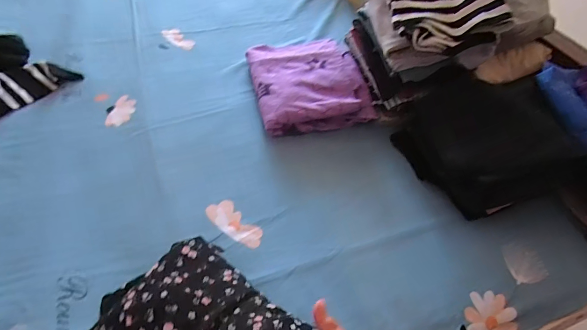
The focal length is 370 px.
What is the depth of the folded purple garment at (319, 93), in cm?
84.6
